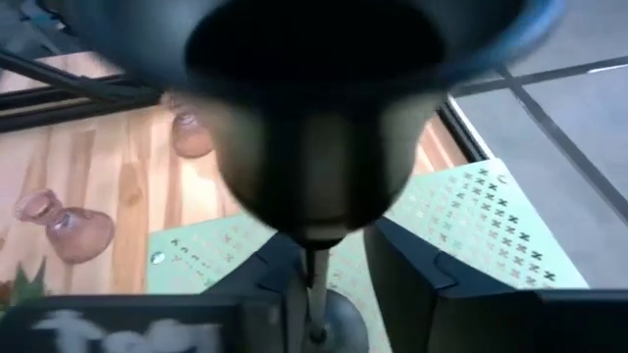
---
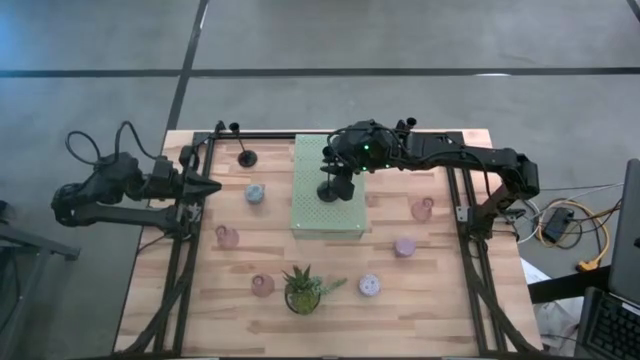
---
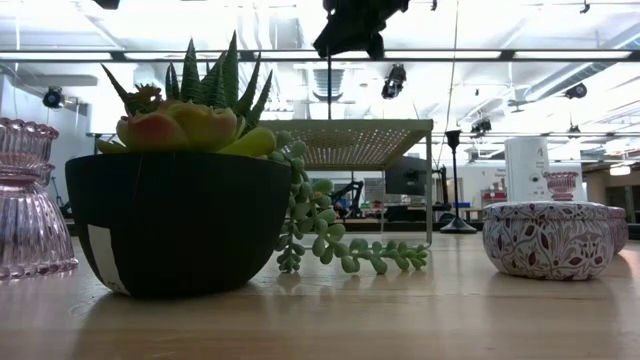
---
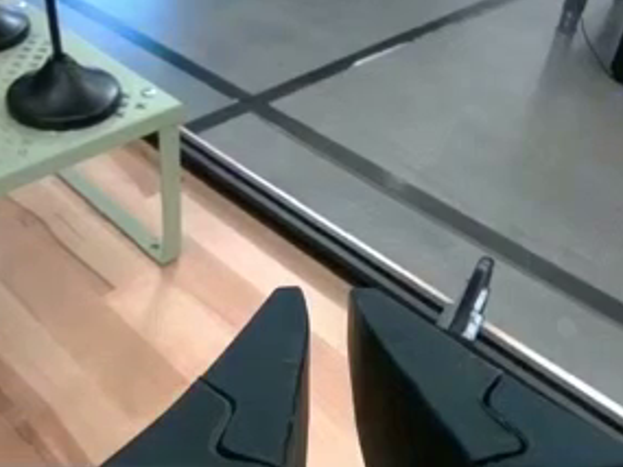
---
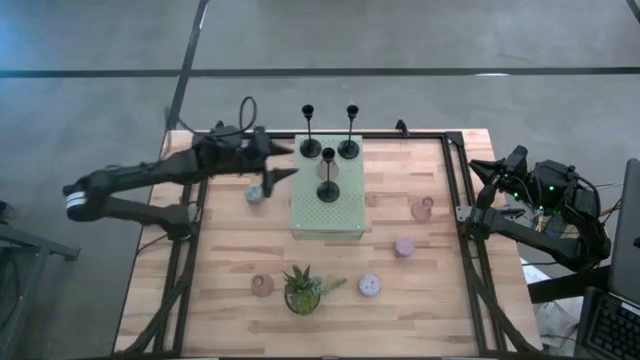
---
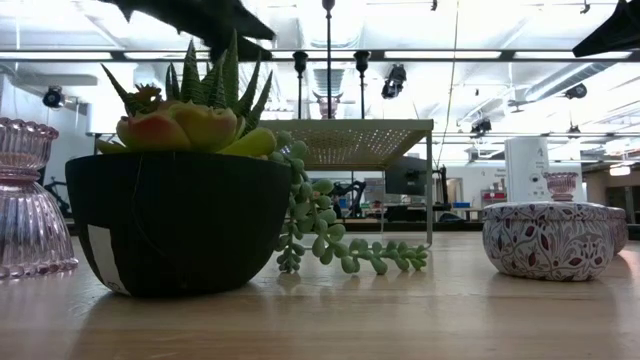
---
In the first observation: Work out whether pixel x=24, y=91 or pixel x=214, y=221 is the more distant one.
pixel x=24, y=91
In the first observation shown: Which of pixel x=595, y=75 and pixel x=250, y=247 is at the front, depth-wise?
pixel x=250, y=247
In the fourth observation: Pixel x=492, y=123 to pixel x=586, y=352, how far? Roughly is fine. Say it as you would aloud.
nine hundred sixty-seven millimetres
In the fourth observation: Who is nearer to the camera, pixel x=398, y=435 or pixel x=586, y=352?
pixel x=398, y=435
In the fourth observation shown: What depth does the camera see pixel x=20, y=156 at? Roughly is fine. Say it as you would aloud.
three hundred seventy-six millimetres
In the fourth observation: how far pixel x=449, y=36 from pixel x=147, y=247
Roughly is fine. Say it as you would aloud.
two thousand five hundred thirty-three millimetres
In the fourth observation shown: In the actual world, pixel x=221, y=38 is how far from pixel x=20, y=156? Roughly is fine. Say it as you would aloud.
two thousand four hundred twelve millimetres
